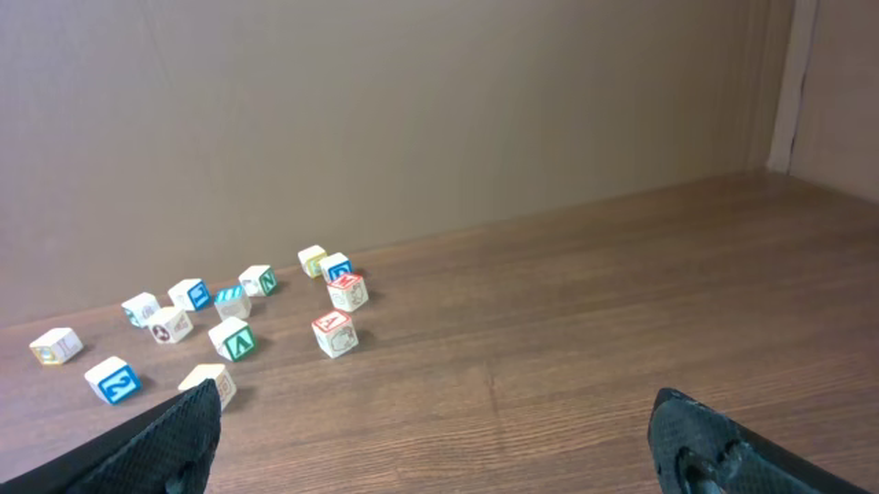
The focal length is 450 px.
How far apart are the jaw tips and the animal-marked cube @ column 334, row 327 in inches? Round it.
14 inches
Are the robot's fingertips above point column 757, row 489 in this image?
yes
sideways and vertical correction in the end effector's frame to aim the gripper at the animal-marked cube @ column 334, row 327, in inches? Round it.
4 inches left, 7 inches down
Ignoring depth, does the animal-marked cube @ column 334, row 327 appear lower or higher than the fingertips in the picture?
higher
